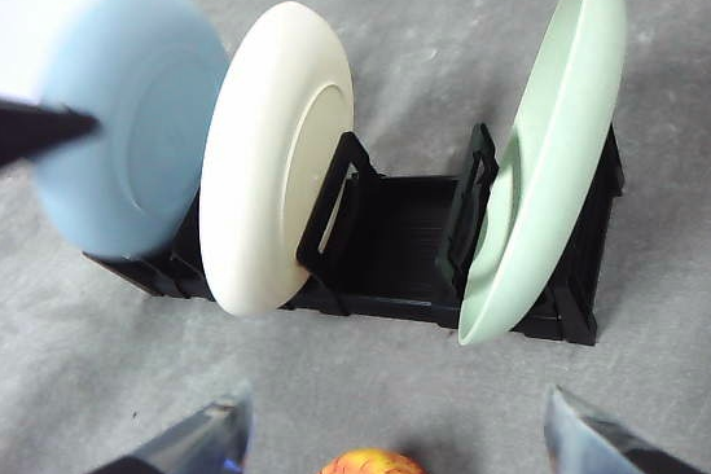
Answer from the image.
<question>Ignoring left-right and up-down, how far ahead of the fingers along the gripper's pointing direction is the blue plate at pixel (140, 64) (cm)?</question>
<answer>26.6 centimetres</answer>
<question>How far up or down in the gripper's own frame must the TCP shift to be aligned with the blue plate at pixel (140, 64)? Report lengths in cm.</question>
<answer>up by 7.1 centimetres</answer>
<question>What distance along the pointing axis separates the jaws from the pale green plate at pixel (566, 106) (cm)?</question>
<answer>10.8 centimetres</answer>
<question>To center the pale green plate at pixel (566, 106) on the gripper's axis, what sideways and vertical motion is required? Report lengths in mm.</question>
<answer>right by 61 millimetres and up by 57 millimetres</answer>
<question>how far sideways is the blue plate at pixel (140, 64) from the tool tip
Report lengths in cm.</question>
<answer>left by 15.6 centimetres</answer>
